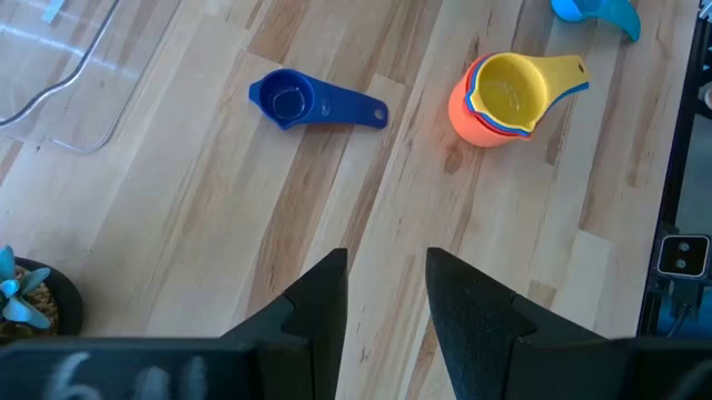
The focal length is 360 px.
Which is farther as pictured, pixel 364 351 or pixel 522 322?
pixel 364 351

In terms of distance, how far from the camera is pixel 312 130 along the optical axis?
1.174 feet

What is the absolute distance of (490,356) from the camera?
67 mm

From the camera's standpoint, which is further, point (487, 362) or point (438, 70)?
point (438, 70)

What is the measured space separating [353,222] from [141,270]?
194mm

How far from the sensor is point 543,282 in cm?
37.5

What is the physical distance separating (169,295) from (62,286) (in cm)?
7.7

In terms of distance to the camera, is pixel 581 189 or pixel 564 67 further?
pixel 581 189

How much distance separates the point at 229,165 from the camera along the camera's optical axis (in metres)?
0.341

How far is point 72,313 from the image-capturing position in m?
0.268

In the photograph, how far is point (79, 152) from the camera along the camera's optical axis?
32.1cm

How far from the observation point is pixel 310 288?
77mm

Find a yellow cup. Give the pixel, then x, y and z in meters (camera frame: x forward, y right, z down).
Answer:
(521, 86), at (0.340, 0.154, -0.111)

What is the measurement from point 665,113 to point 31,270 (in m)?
0.647

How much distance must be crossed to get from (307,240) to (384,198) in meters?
0.086

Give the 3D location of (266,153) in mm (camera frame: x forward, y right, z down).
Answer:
(347, -89, -48)

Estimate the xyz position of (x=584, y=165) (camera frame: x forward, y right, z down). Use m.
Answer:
(0.401, 0.254, -0.043)

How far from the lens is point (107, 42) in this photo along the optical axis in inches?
13.29
